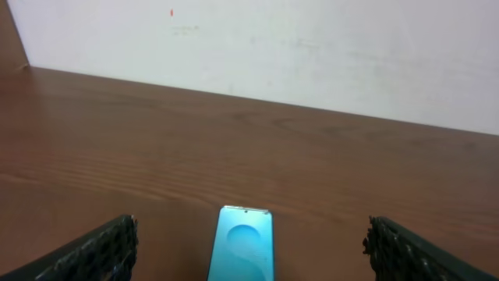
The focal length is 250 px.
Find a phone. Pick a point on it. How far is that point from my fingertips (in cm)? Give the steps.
Where the fingertips would meet: at (248, 230), depth ≈ 9.5 cm
Phone: at (242, 262), depth ≈ 26.6 cm
Ahead = object depth - fingertip depth = 26.6 - 9.5 = 17.1 cm
Right of the fingertips ≈ -0.9 cm
Down from the fingertips ≈ 9.4 cm
Distance = √(ahead² + right² + down²) = √(17.1² + (-0.9)² + 9.4²) = 19.5 cm
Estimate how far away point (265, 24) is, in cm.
53.1
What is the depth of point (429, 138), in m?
0.584
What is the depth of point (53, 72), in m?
0.585
